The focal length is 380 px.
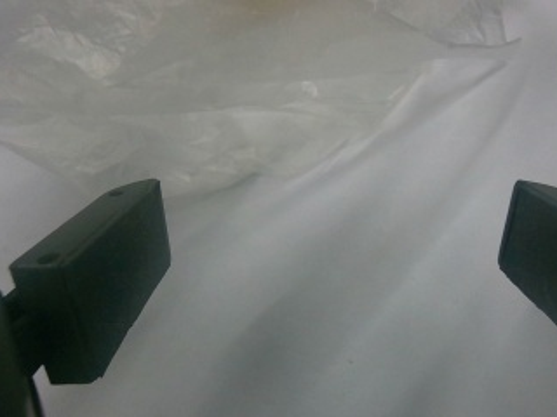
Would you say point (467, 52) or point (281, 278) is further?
point (467, 52)

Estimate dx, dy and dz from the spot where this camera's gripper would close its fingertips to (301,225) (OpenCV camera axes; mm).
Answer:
(-10, 4, 35)

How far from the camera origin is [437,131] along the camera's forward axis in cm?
17.1

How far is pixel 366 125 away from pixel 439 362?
0.358 ft

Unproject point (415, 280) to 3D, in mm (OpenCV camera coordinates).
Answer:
(47, 25, 125)

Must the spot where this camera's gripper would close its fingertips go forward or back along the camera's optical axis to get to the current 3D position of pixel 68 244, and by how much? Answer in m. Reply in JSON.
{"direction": "back", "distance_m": 0.043}

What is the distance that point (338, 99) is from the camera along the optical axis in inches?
7.43

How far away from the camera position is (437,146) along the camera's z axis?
0.539ft

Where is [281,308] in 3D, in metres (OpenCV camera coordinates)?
(0.001, 0.033, 0.125)

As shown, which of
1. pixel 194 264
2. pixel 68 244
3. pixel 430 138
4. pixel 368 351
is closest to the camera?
pixel 68 244

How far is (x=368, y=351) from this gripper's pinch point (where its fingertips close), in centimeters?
4.3

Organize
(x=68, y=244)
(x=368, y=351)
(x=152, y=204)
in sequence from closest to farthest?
(x=68, y=244) → (x=152, y=204) → (x=368, y=351)

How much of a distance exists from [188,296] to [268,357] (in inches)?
1.40

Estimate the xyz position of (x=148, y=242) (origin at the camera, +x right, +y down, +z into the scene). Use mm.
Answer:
(-30, 8, 91)

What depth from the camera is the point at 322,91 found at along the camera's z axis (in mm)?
192

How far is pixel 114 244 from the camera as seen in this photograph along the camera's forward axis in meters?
0.08

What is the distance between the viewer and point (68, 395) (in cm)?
11.6

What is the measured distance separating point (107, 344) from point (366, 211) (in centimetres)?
10.2

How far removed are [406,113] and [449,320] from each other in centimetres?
10.5

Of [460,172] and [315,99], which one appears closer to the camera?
[460,172]

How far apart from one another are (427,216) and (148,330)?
0.11 meters

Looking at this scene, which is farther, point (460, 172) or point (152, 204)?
point (460, 172)

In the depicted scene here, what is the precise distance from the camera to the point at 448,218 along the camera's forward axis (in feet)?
0.46

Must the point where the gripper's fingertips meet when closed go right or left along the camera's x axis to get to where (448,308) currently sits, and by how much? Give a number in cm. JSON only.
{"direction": "right", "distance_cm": 3.6}

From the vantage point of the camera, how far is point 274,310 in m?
0.12

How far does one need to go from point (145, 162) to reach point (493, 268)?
145 millimetres

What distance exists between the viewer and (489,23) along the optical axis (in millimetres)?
226
